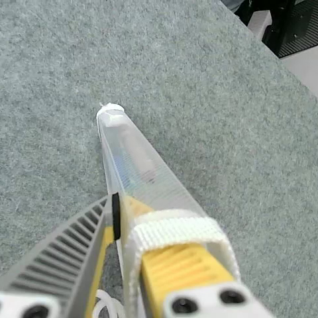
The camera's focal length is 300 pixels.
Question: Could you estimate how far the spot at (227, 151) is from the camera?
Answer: 0.394 m or so.

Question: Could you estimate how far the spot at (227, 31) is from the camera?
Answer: 0.399 m or so.

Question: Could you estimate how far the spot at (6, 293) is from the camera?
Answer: 0.072 m or so.

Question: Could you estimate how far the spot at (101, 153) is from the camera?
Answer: 0.308 m or so.

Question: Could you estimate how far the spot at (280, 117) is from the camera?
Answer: 0.446 m or so.

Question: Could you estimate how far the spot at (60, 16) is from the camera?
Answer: 0.289 m or so.

